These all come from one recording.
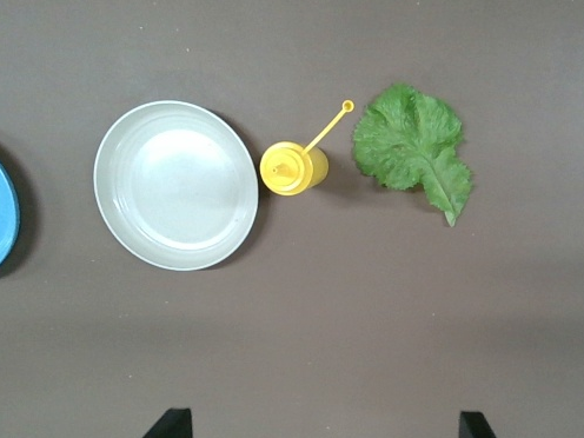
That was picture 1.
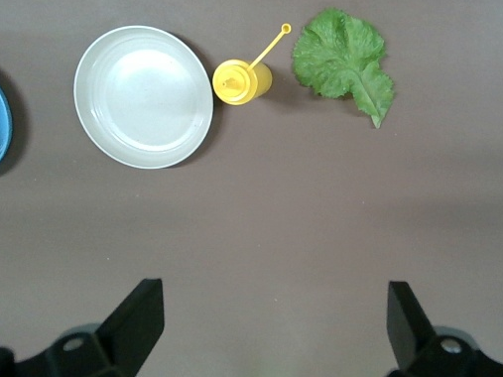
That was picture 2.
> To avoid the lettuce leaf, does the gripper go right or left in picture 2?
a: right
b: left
b
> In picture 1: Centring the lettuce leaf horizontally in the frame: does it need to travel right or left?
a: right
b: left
b
